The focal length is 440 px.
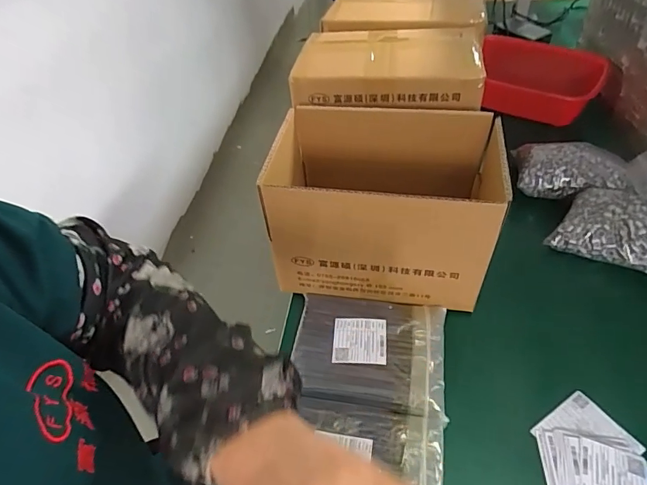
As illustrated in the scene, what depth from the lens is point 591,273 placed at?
641 millimetres

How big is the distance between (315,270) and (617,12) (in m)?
0.857

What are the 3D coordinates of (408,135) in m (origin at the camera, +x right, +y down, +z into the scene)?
(0.116, -0.147, 0.597)

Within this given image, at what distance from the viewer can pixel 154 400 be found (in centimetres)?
27.3

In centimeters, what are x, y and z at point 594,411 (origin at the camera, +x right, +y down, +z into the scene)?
(29.8, 18.7, 48.0)

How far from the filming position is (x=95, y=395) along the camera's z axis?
280 mm

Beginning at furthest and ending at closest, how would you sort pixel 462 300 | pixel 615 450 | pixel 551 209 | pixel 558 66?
pixel 558 66 > pixel 551 209 > pixel 462 300 > pixel 615 450

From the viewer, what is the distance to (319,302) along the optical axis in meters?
0.592

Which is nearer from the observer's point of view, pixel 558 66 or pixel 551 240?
pixel 551 240

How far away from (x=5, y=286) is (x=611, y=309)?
2.268ft

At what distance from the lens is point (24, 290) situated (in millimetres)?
241

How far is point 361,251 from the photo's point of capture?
0.520 m

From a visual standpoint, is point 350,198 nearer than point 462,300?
Yes

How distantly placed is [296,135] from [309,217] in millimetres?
193

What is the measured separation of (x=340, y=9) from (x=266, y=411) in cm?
74.6

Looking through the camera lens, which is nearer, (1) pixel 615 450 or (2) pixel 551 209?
(1) pixel 615 450

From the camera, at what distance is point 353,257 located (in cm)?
53.3

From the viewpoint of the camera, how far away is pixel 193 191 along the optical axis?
2.181 metres

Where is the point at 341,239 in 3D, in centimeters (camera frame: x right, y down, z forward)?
(2.2, -0.3, 51.3)

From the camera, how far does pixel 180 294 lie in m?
0.303

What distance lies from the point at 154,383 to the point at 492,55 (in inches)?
40.37

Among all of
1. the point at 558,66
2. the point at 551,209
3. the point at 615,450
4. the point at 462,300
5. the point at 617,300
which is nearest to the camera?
the point at 615,450

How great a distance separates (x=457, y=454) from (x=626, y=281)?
0.345 metres
